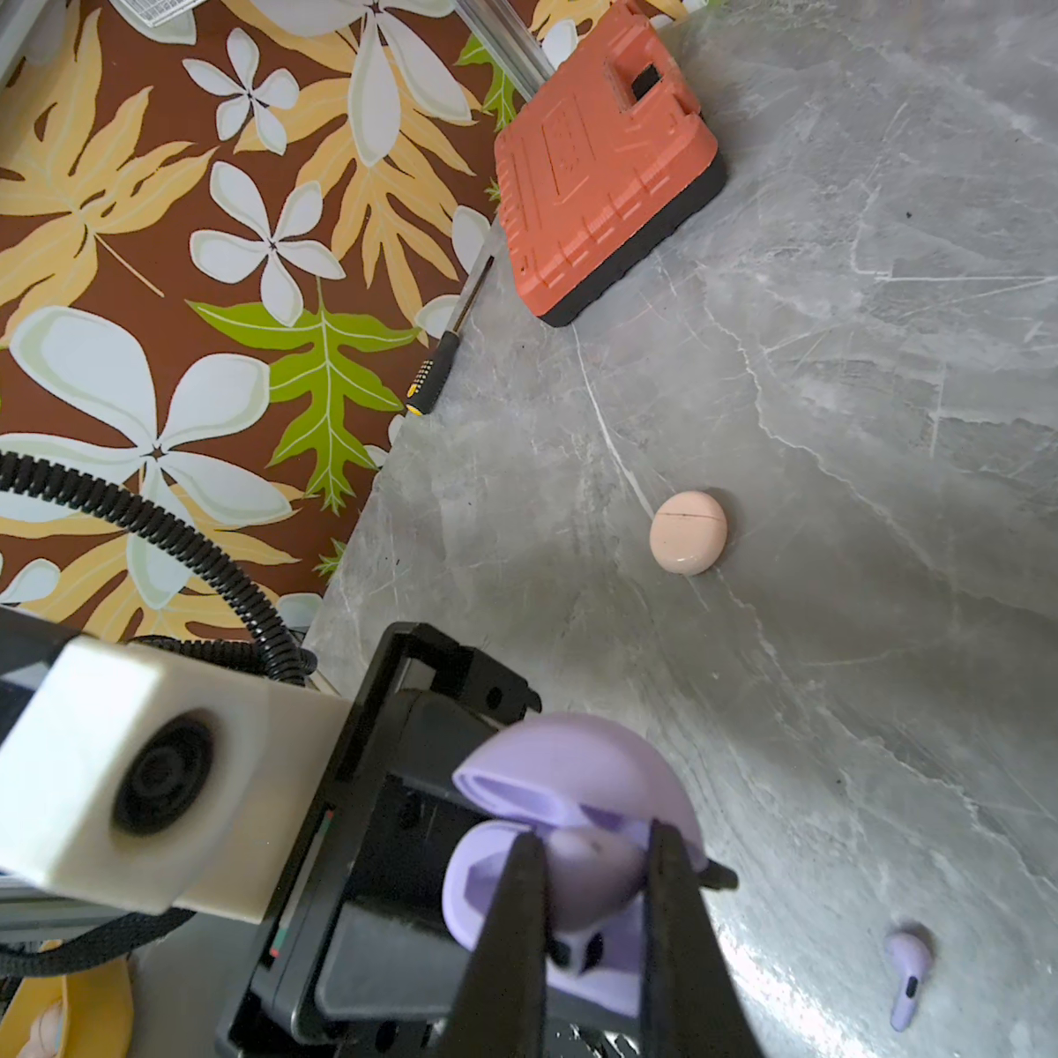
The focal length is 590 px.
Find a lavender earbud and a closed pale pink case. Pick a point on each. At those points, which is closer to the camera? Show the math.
Lavender earbud: at (592, 871), depth ≈ 8.7 cm
Closed pale pink case: at (689, 534), depth ≈ 35.4 cm
Comparison: 8.7 < 35.4
Closer to the camera: lavender earbud
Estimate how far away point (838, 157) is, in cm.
40.4
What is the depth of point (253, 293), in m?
0.620
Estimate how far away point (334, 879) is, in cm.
13.6
